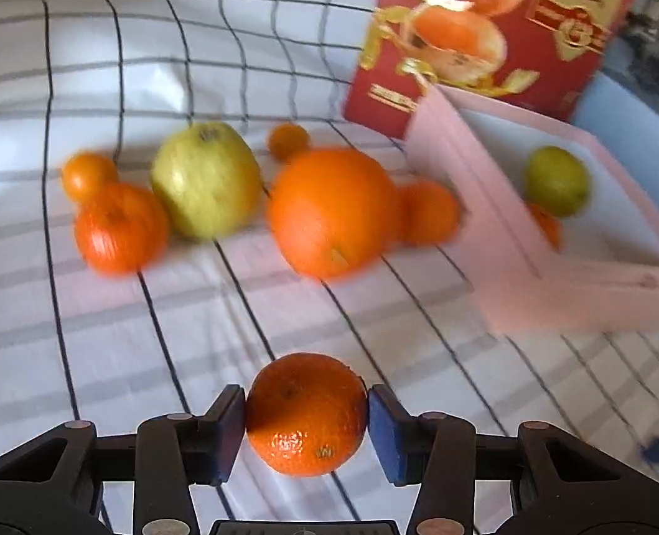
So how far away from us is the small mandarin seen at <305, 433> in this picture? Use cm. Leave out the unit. 12
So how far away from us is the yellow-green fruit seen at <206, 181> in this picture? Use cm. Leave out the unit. 22
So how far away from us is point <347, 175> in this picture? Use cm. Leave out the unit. 22
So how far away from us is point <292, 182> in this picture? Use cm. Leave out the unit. 22
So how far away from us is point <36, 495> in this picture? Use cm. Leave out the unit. 6
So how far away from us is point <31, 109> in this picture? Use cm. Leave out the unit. 23
